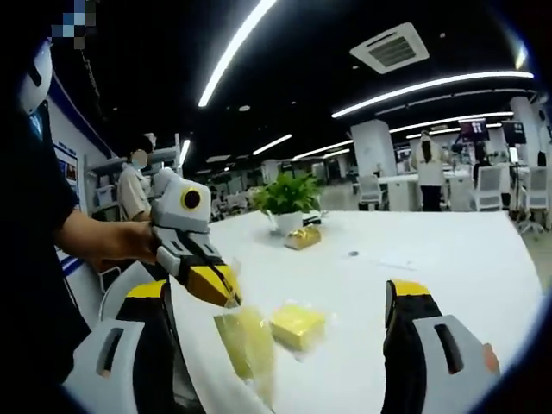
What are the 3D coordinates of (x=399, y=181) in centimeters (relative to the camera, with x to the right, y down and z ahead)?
(215.0, -41.1, 268.3)

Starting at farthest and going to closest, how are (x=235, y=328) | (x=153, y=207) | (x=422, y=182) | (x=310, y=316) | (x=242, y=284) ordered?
1. (x=422, y=182)
2. (x=242, y=284)
3. (x=310, y=316)
4. (x=153, y=207)
5. (x=235, y=328)

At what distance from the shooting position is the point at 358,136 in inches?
206.19

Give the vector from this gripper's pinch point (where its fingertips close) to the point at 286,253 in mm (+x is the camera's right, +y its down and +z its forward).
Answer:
(28, 157, 654)

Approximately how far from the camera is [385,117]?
15.538 feet

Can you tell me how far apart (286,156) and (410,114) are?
4.54 meters

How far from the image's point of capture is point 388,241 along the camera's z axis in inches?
24.96

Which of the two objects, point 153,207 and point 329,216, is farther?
point 329,216

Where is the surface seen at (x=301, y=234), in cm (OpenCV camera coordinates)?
(10.5, 13.0, 80.0)

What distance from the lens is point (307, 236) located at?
31.50 inches

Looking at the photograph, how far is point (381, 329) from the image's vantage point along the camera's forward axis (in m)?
0.25

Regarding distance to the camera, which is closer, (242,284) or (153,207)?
(153,207)

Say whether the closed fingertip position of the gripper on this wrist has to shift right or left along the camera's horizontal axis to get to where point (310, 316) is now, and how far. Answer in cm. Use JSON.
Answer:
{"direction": "right", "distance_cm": 5.4}

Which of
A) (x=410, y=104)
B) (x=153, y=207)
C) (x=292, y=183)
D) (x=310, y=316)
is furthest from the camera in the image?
(x=410, y=104)

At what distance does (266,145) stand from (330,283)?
566.6 centimetres

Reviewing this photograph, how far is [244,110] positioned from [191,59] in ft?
6.92

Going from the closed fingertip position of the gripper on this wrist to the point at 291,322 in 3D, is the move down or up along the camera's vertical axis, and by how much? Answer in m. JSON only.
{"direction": "down", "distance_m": 0.172}

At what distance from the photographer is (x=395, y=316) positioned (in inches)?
2.40

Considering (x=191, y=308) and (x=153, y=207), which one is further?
(x=191, y=308)

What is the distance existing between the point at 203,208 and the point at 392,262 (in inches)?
21.81

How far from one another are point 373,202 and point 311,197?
2.81 meters

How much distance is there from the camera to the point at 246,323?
0.13 metres

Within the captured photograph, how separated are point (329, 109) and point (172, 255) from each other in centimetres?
511.3

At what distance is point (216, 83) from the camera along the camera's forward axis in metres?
2.20

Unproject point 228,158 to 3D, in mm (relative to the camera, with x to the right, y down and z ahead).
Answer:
(-1600, -1527, 5695)

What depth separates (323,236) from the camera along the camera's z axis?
0.89 m

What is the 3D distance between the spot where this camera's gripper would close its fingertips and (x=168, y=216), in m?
0.17
